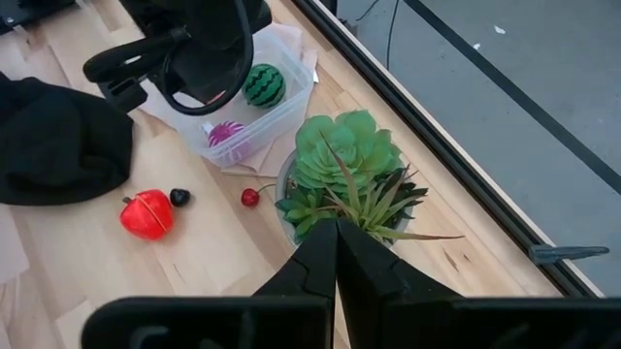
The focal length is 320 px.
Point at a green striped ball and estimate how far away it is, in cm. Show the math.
Pixel: (264, 88)
Edges: (256, 105), (274, 67)
Apparent size = sqrt((274 - 256)^2 + (105 - 67)^2) = 42 px
Physical size: about 5.6 cm
Depth = focal length * physical size / apparent size = 320 * 5.6 / 42 = 42.7 cm
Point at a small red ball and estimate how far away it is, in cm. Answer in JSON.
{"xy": [250, 197], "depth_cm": 40.6}
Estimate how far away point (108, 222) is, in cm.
40.9
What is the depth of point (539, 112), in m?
1.399
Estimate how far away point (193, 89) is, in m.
0.271
